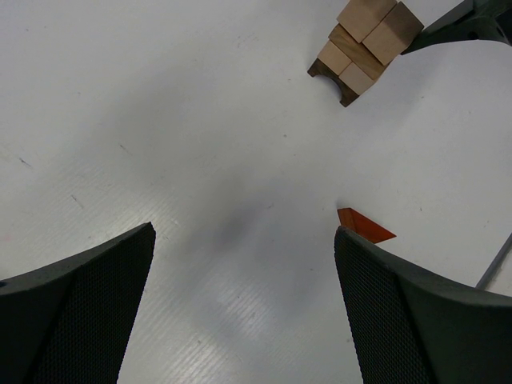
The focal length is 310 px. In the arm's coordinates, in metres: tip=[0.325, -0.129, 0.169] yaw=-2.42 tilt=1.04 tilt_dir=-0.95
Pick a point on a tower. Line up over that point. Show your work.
Tower: at (360, 56)
Spot straight below the gripper: (220, 235)
Error right in the image ≈ 0.119 m
Error up in the image ≈ 0.163 m
Image right, in the arm's axes = (cos(yaw), sin(yaw)) = (cos(-2.42), sin(-2.42)) = (-0.751, -0.661)
Image up, in the arm's axes = (-sin(yaw), cos(yaw)) = (0.661, -0.751)
Move = error right * image right + error up * image up = 0.119 * (-0.751, -0.661) + 0.163 * (0.661, -0.751) = (0.018, -0.201) m
Goal = tip + move = (0.325, -0.129) + (0.018, -0.201) = (0.343, -0.330) m
Distance to move = sqrt(0.018^2 + (-0.201)^2) = 0.202 m
Lined up before the move (within 0.02 m)? 0.202 >= 0.02, so no
